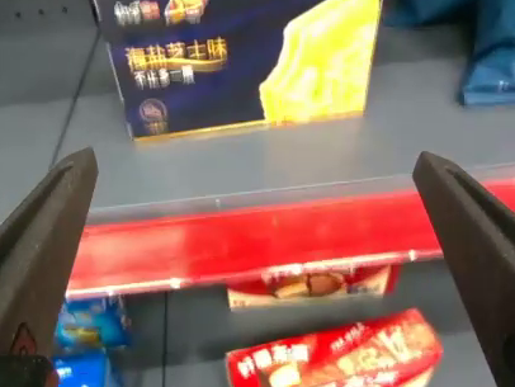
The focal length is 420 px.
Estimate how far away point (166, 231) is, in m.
0.241
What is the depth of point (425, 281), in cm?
64.9
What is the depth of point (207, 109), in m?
0.284
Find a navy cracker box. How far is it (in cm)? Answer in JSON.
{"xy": [240, 24], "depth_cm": 25.6}
